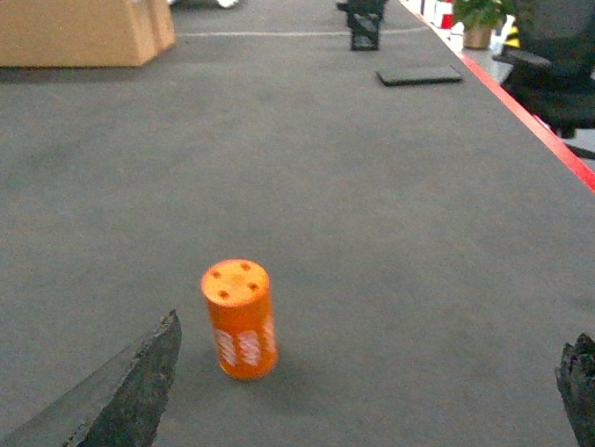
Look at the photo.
Which of the two, the orange cap near x=241, y=319 or the spot at pixel x=60, y=366, is further from the camera? Tell me briefly.
The spot at pixel x=60, y=366 is farther.
How far away does the spot at pixel x=283, y=107 sit from the point where this was shot? Tell me briefly.
I'd say 33.8in.
Depth to the spot at pixel x=448, y=427, please. Tell me briefly.
Maybe 12.1in.
Depth to the spot at pixel x=556, y=339, please. Tell me briefly.
Somewhere near 14.5in.
How much distance lies between the spot at pixel x=529, y=192 and the orange cap near x=241, y=319, point to point? Tell me briefly.
About 16.9in apart.
Estimate the distance from the camera to the spot at pixel x=529, y=192. Tell me briefly.
22.5in, roughly.
which is nearer, the spot at pixel x=248, y=288 or the spot at pixel x=5, y=115
Tell me briefly.
That's the spot at pixel x=248, y=288.
